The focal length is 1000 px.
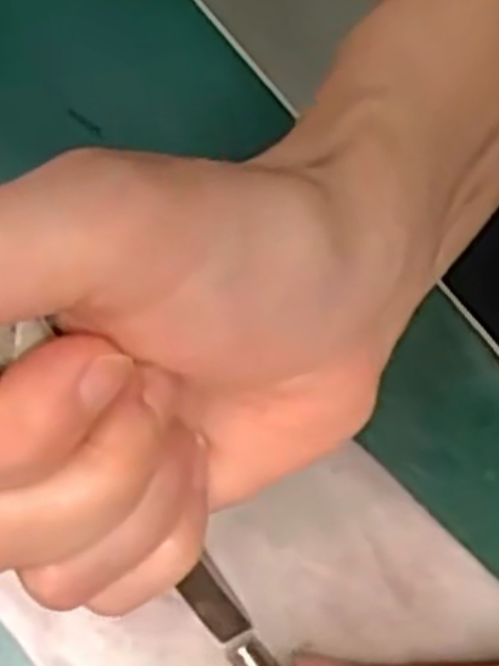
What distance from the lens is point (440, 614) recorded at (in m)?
0.221

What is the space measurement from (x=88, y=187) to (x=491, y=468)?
13.7 centimetres

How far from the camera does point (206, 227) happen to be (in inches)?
5.65

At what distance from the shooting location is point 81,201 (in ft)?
0.443

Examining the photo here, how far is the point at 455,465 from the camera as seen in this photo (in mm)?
238

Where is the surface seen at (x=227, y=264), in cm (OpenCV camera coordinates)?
(-0.3, -1.0, 14.6)

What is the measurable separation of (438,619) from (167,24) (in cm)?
15.5

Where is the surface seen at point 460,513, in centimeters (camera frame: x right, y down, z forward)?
(4.7, 4.1, 23.6)

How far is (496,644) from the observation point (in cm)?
22.1

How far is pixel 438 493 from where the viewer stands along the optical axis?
23.6cm

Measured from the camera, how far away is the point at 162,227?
140 millimetres

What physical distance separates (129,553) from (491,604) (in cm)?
9.7

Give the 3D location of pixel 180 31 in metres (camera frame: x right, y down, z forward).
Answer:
(-0.018, -0.075, 0.254)

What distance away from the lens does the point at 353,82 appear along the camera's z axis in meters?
0.198

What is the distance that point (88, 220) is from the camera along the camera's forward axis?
0.443 ft

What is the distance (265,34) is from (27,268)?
0.754 m
